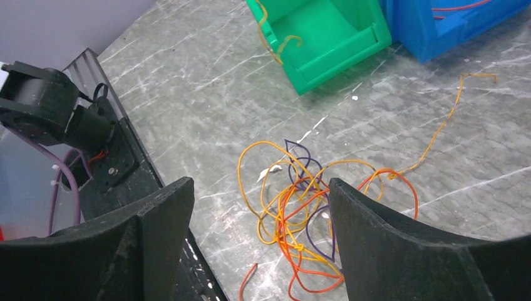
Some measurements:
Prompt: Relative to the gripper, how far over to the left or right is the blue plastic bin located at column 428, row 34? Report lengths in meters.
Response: 0.155 meters to the right, approximately.

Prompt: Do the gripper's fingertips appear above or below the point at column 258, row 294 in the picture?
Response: The gripper's fingertips appear above the point at column 258, row 294 in the picture.

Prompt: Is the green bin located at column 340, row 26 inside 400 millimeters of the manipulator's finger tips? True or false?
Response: true

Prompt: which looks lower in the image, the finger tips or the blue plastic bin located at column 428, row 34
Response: The finger tips are lower in the image.

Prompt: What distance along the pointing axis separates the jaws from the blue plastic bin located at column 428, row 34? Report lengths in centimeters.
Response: I'd say 16.6 centimeters.

